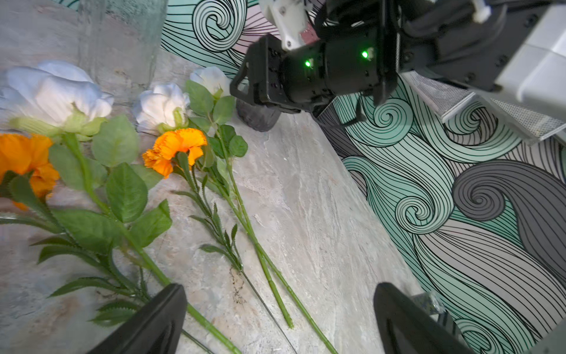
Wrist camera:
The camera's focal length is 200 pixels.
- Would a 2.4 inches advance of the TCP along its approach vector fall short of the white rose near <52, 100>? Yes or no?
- Yes
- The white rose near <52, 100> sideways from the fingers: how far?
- Left by 19.7 centimetres
